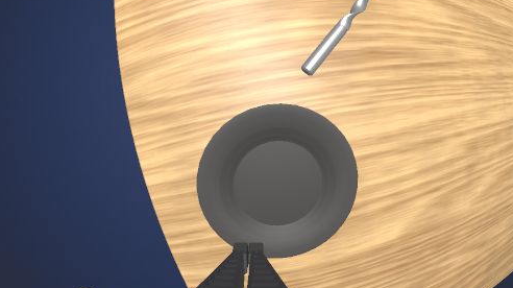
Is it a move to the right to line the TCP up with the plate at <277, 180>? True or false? true
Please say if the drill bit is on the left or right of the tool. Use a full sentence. To bring the tool in line with the drill bit, nudge it right.
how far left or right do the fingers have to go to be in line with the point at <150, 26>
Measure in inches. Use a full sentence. To line the gripper up with the point at <150, 26>, it needs to move 4.0 in left.
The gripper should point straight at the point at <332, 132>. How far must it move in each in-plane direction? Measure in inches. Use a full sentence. To aim the arm at the point at <332, 132>, jog it 2.8 in right and 3.0 in up.
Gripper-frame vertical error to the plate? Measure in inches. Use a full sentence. In the wrist view, the vertical jog that puts the tool tip in line with the plate is 1.1 in up.
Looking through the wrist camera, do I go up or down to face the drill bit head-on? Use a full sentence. To face the drill bit head-on, the arm should shift in its camera frame up.
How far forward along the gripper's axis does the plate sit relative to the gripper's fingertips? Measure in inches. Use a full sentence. In the gripper's forward direction, the gap from the tips to the plate measures 3.1 in.
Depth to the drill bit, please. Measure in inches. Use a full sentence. The distance from the camera to the drill bit is 7.1 in.
